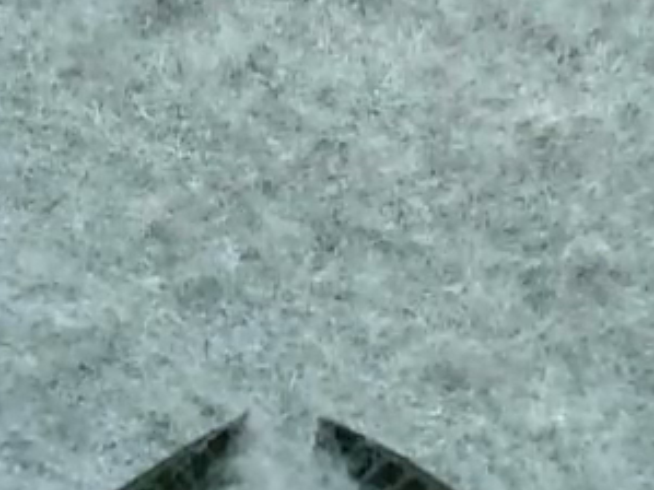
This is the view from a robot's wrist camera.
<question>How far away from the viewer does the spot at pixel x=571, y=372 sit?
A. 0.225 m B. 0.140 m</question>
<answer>B. 0.140 m</answer>
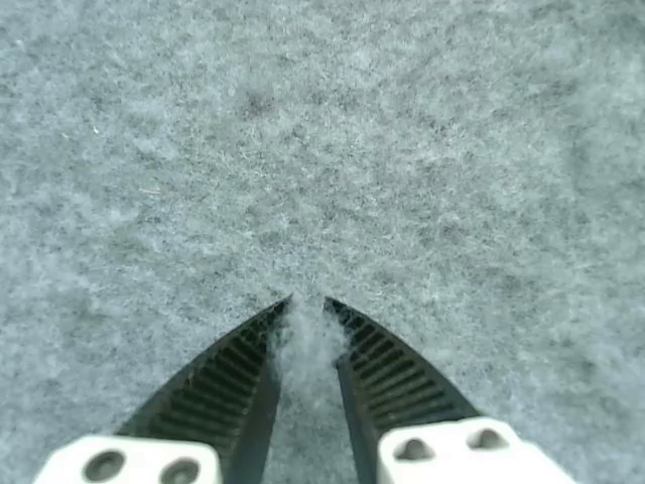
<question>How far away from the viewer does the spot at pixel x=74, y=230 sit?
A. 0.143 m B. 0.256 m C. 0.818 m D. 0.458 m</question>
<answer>A. 0.143 m</answer>
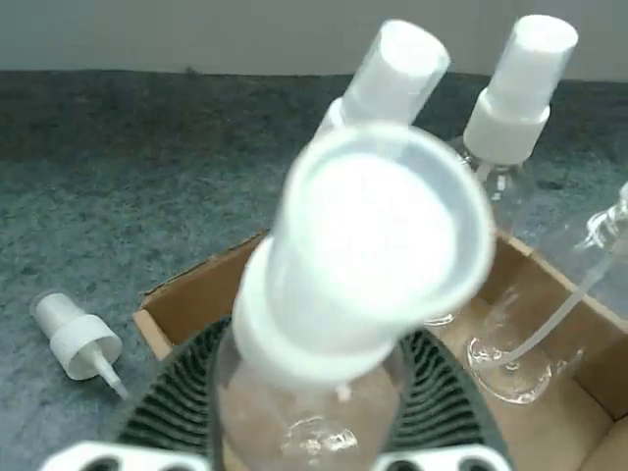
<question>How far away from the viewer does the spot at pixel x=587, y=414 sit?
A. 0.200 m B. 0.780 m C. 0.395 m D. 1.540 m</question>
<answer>A. 0.200 m</answer>
